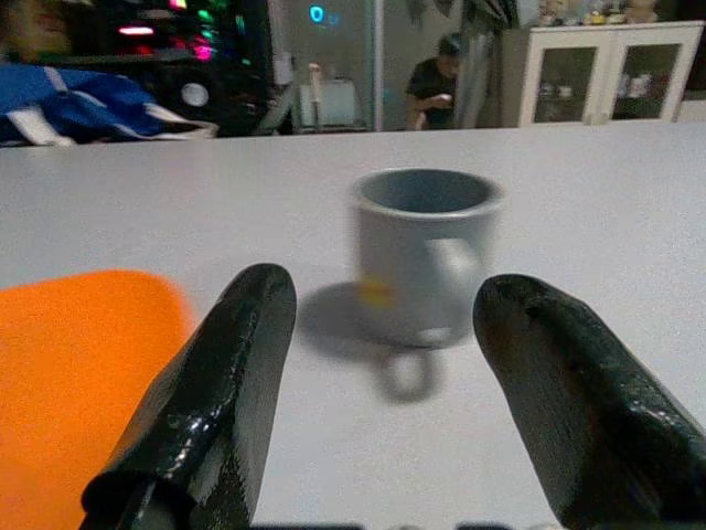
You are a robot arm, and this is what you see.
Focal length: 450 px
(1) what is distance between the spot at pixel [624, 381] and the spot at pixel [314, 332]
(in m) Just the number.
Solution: 0.217
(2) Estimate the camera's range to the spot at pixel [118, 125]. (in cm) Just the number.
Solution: 87.7
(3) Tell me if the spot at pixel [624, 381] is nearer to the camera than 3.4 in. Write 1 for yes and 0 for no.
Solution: 1
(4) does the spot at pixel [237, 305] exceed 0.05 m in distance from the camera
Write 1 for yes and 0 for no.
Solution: 1
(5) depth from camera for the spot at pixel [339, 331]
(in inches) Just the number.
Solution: 10.6
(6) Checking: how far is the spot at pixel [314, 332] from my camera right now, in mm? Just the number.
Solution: 269
